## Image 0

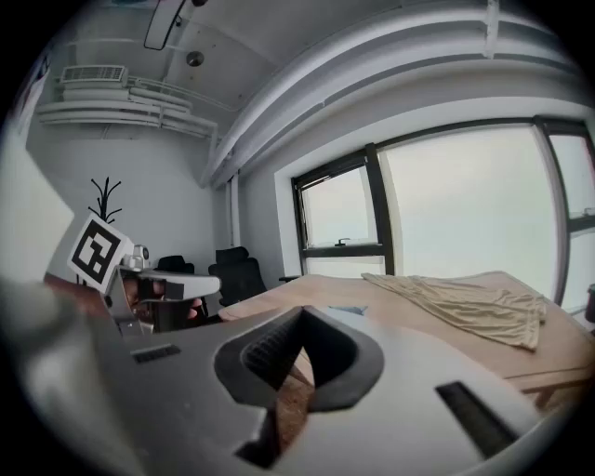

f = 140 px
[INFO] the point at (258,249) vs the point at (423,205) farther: point at (258,249)
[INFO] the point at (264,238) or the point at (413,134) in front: point at (413,134)
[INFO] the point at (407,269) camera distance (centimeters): 99
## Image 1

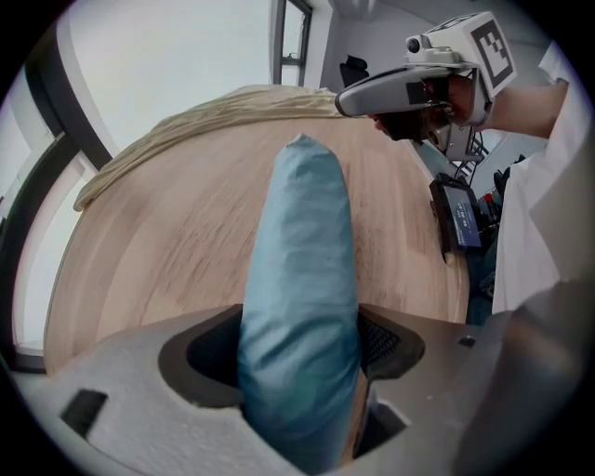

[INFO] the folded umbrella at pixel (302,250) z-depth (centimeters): 7
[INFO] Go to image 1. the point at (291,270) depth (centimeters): 7
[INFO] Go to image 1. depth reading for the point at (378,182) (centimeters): 19
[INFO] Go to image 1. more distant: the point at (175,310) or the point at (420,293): point at (420,293)
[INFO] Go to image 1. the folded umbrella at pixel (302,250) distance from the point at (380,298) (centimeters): 10
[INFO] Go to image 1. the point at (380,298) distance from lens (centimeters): 11
